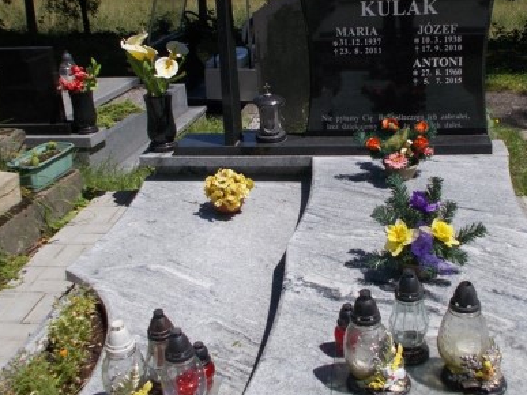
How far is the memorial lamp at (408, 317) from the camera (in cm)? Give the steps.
Edges: (408, 269), (410, 366)
Actual span ≈ 26.7 cm
Apparent span = √((410 - 408)² + (366 - 269)²) = 97 px
Focal length ≈ 650 px
Distance from the camera = focal length × actual span / apparent span = 650 × 26.7 / 97 = 178.9 cm
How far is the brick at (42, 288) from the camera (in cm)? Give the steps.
Edges: (20, 286), (70, 286)
Actual span ≈ 20.7 cm
Apparent span = 70 - 20 = 50 px
Distance from the camera = focal length × actual span / apparent span = 650 × 20.7 / 50 = 269.1 cm
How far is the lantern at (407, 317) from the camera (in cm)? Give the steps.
Edges: (408, 269), (409, 366)
Actual span ≈ 26.7 cm
Apparent span = √((409 - 408)² + (366 - 269)²) = 97 px
Distance from the camera = focal length × actual span / apparent span = 650 × 26.7 / 97 = 178.9 cm
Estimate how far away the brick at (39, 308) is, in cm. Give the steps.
Edges: (55, 294), (29, 324)
Actual span ≈ 15.6 cm
Apparent span = √((55 - 29)² + (324 - 294)²) = 40 px
Distance from the camera = focal length × actual span / apparent span = 650 × 15.6 / 40 = 253.5 cm
